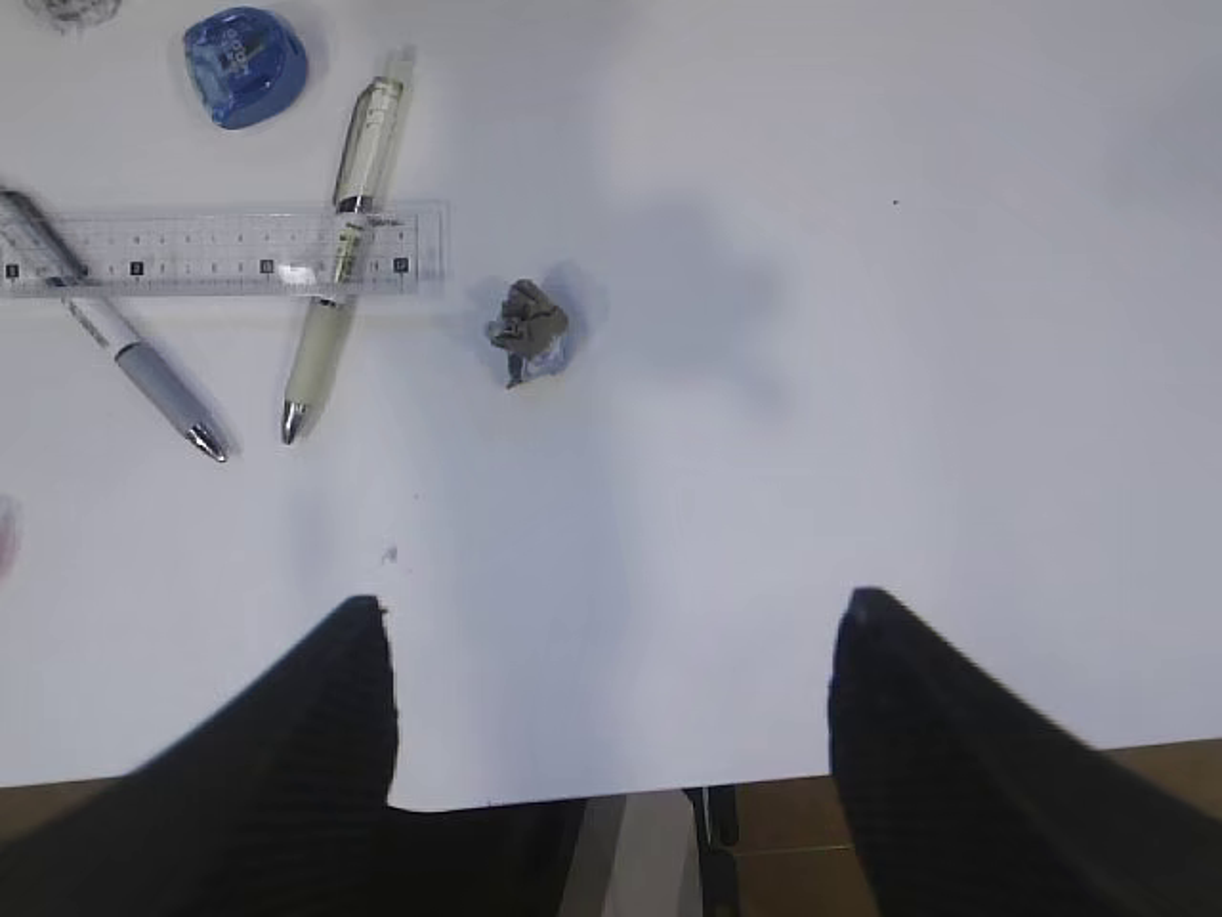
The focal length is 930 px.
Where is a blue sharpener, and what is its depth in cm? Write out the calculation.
Location: (249, 65)
Opposite edges: (196, 89), (297, 38)
Apparent size = √((297 - 196)² + (89 - 38)²) = 113 px
Real size ≈ 4.1 cm
Depth = focal length × real size / apparent size = 930 × 4.1 / 113 = 33.7 cm
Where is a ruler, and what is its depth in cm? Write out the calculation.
Location: (281, 253)
Opposite edges: (75, 251), (444, 249)
Apparent size = √((444 - 75)² + (251 - 249)²) = 369 px
Real size ≈ 14.0 cm
Depth = focal length × real size / apparent size = 930 × 14.0 / 369 = 35.3 cm
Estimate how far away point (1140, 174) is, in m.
0.32
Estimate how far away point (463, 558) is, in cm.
35.0
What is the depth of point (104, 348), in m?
0.36
